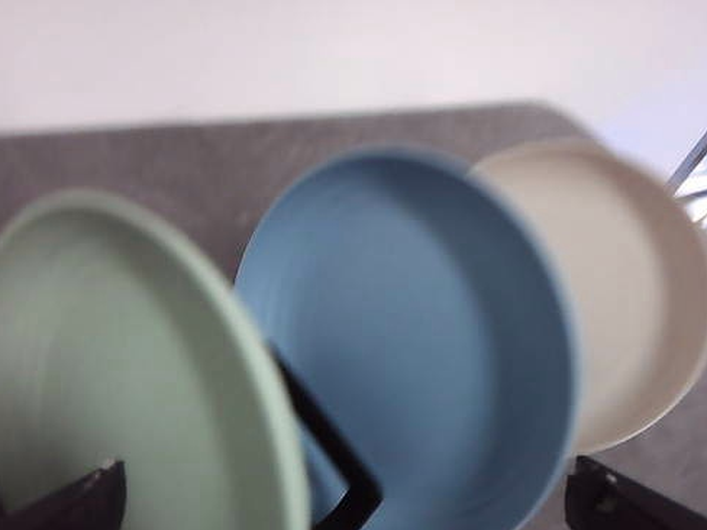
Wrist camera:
**Question:** left or right to line up w/ the green plate near x=109, y=346? Format: JSON
**Answer:** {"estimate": "left"}

**Question:** How far are you from the blue plate near x=402, y=290? Measure from the fingertips. Measure in m. Format: JSON
**Answer:** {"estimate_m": 0.204}

**Question:** Give the depth of the green plate near x=109, y=346 relative to the camera. Measure in m. Format: JSON
**Answer:** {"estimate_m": 0.238}

